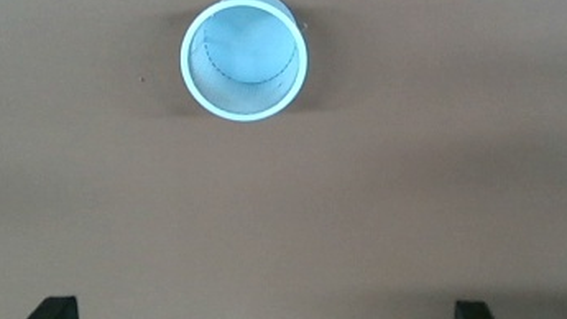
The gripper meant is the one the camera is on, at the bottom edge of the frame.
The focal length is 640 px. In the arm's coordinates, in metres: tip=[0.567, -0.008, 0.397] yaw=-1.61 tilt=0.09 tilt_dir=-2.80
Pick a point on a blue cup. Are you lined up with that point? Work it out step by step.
Blue cup: pixel (247, 56)
Spot straight below the gripper: (283, 61)
Gap right in the picture ≈ -0.030 m
Gap up in the picture ≈ 0.005 m
Picture right, in the arm's axes = (cos(yaw), sin(yaw)) = (cos(-1.61), sin(-1.61)) = (-0.039, -0.999)
Picture up, in the arm's axes = (-sin(yaw), cos(yaw)) = (0.999, -0.039)
Move = gap right · picture right + gap up · picture up = -0.030 · (-0.039, -0.999) + 0.005 · (0.999, -0.039) = (0.006, 0.030) m
New position = tip + move = (0.567, -0.008) + (0.006, 0.030) = (0.573, 0.022) m
Length of the move = √(0.006² + 0.030²) = 0.031 m
Lined up (within 0.02 m)? 0.031 ≥ 0.02, so no
